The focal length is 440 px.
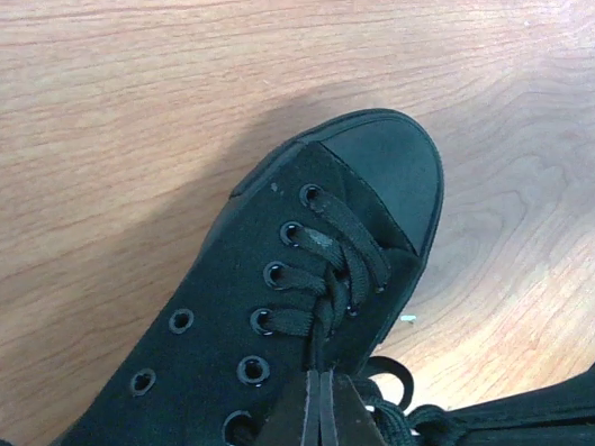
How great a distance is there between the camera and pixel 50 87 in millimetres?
163

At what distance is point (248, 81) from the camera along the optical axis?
203mm

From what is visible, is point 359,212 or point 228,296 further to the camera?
point 359,212

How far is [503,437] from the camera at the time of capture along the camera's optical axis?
0.115m

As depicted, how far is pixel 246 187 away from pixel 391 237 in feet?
0.200

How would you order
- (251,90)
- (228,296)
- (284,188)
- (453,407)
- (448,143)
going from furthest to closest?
(448,143) → (453,407) → (251,90) → (284,188) → (228,296)

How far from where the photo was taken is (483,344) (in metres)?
0.256

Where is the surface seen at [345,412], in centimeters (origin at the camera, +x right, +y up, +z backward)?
(0.8, -3.1, -7.1)

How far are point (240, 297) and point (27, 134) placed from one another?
0.311 feet

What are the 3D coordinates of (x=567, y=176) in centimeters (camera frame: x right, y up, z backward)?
(20.5, 3.5, -32.4)

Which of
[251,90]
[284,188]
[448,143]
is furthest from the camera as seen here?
[448,143]

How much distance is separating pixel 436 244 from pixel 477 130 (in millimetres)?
86

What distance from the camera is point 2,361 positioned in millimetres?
144

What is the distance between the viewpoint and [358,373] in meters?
0.176

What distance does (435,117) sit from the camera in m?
0.261

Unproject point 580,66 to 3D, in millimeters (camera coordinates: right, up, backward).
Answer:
(234, 129, -355)

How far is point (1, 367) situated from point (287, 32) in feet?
0.598

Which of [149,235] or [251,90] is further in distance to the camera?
[251,90]

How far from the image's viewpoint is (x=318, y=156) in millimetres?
168

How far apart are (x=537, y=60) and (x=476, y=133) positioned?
103mm

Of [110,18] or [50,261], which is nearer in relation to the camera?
[50,261]

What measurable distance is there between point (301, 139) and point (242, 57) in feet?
0.185

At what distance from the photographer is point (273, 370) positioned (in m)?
0.132
